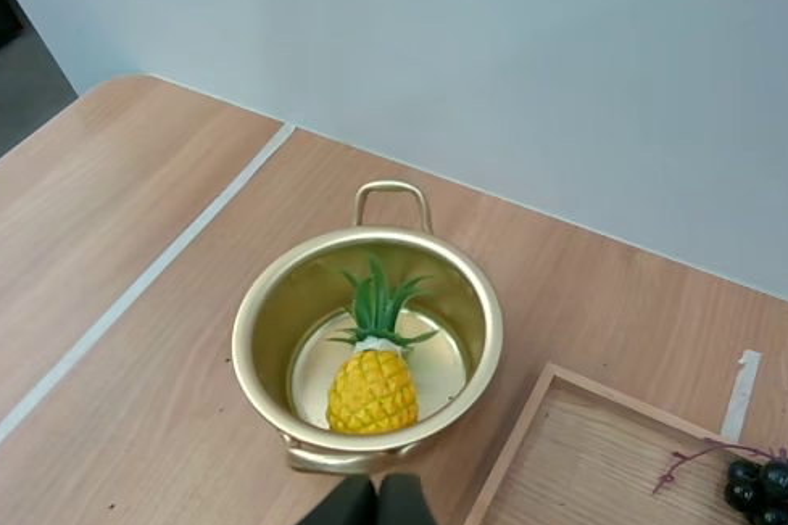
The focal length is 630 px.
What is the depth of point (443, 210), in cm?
53.9
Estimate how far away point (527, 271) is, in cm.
50.2
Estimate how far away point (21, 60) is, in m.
2.02
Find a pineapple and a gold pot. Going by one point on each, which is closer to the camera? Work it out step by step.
Pineapple: pixel (373, 396), depth ≈ 37.3 cm
Gold pot: pixel (287, 358), depth ≈ 43.8 cm
Compare the depths: 37.3 < 43.8
Answer: pineapple
